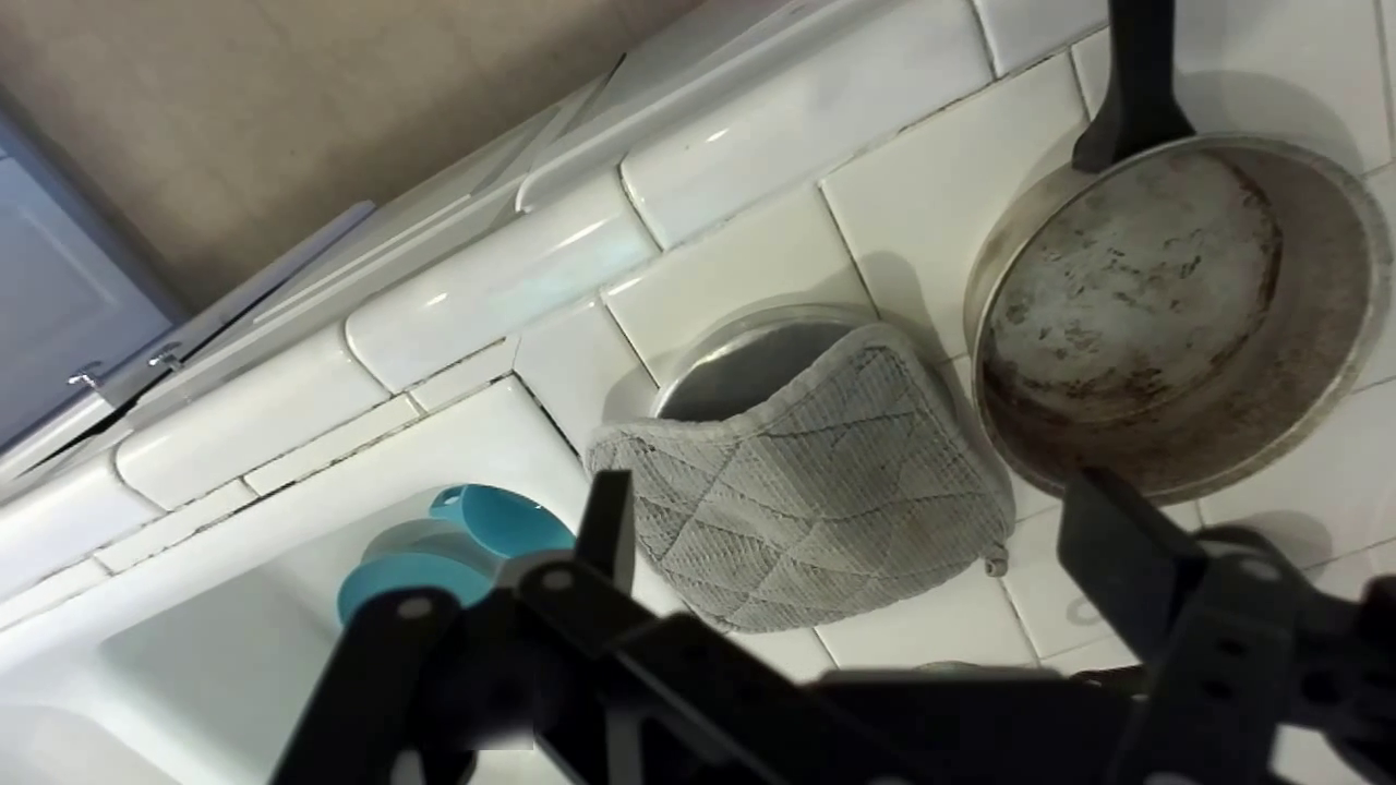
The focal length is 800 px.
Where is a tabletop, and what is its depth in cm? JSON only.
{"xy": [732, 267], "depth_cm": 36.1}
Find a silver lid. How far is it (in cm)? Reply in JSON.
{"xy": [751, 361], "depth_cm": 35.4}
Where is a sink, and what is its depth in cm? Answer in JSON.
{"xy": [235, 643], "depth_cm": 60.4}
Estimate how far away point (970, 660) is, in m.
0.487
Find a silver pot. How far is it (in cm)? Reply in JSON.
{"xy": [1177, 316], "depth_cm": 36.9}
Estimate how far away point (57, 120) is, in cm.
121.9
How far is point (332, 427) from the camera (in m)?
0.401
